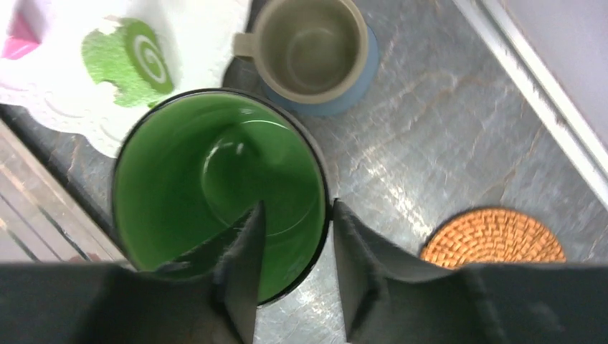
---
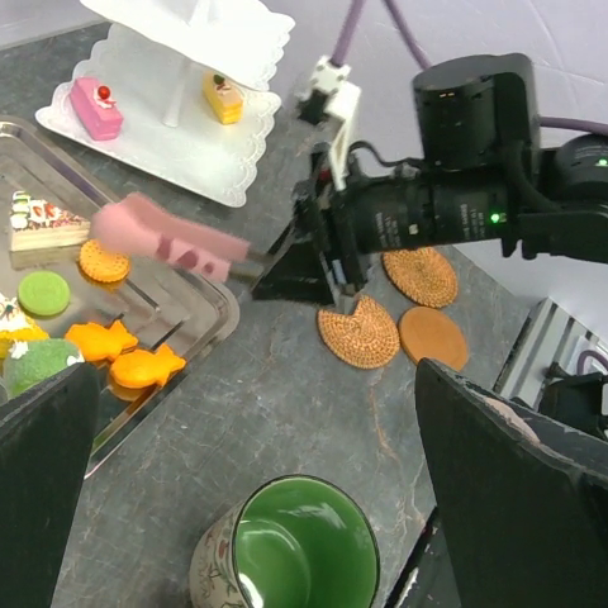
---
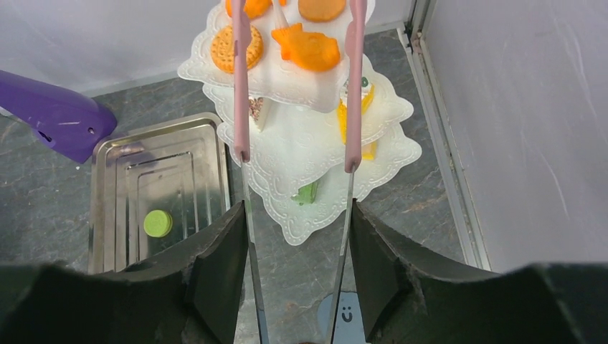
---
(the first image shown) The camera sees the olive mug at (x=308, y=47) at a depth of 9 in.
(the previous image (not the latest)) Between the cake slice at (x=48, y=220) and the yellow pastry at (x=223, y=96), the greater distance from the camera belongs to the yellow pastry.
